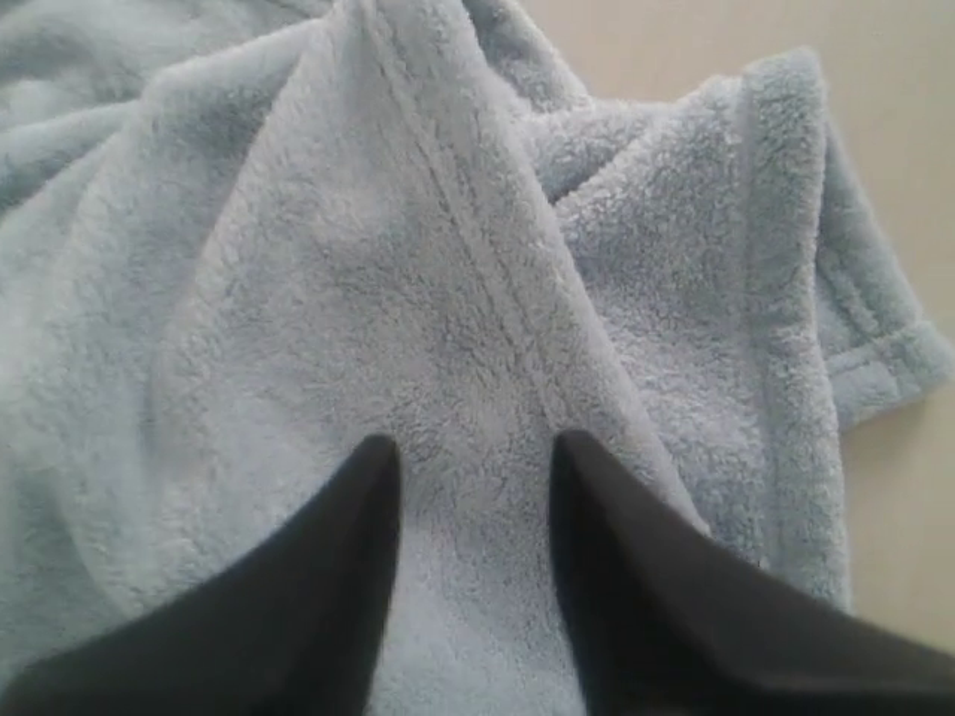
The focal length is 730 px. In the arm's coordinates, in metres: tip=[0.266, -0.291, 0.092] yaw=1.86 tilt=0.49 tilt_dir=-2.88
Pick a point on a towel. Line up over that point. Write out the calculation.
Towel: pixel (223, 299)
Where the gripper would land: (476, 478)
Offset right in the picture ≈ -0.071 m
Offset up in the picture ≈ 0.050 m
Picture right, in the arm's axes = (cos(yaw), sin(yaw)) = (cos(1.86), sin(1.86)) = (-0.285, 0.958)
Picture up, in the arm's axes = (-sin(yaw), cos(yaw)) = (-0.958, -0.285)
Move = offset right · picture right + offset up · picture up = -0.071 · (-0.285, 0.958) + 0.050 · (-0.958, -0.285) = (-0.028, -0.082) m
Target = tip + move = (0.266, -0.291) + (-0.028, -0.082) = (0.238, -0.373) m
Length of the move = √((-0.028)² + (-0.082)²) = 0.087 m
Lined up to begin with (within 0.02 m)? 0.087 ≥ 0.02, so no
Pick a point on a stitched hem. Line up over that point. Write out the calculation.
Stitched hem: pixel (479, 284)
Where the gripper would land: (476, 478)
Offset right in the picture ≈ 0.000 m
Offset up in the picture ≈ 0.054 m
Picture right, in the arm's axes = (cos(yaw), sin(yaw)) = (cos(1.86), sin(1.86)) = (-0.285, 0.958)
Picture up, in the arm's axes = (-sin(yaw), cos(yaw)) = (-0.958, -0.285)
Move = offset right · picture right + offset up · picture up = 0.000 · (-0.285, 0.958) + 0.054 · (-0.958, -0.285) = (-0.052, -0.015) m
Target = tip + move = (0.266, -0.291) + (-0.052, -0.015) = (0.214, -0.306) m
Length of the move = √((-0.052)² + (-0.015)²) = 0.054 m
Lined up to begin with (within 0.02 m)? 0.054 ≥ 0.02, so no
